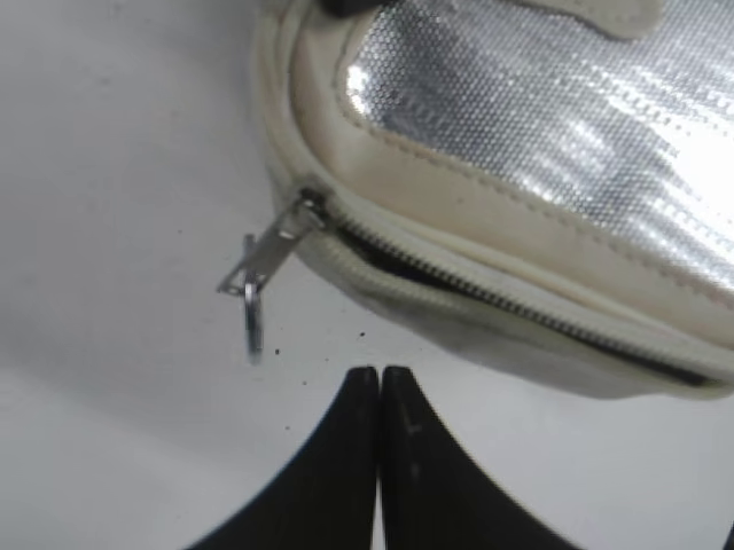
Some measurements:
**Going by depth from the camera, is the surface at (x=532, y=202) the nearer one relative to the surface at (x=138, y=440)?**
Yep

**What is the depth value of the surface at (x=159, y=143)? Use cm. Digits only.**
24.6

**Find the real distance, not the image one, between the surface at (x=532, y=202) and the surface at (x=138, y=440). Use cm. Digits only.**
19.5

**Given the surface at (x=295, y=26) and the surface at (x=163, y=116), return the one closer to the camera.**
surface at (x=295, y=26)

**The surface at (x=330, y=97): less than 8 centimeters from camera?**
Nope

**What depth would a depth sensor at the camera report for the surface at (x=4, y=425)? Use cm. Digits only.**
23.0

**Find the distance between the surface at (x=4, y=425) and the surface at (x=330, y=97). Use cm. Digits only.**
20.9

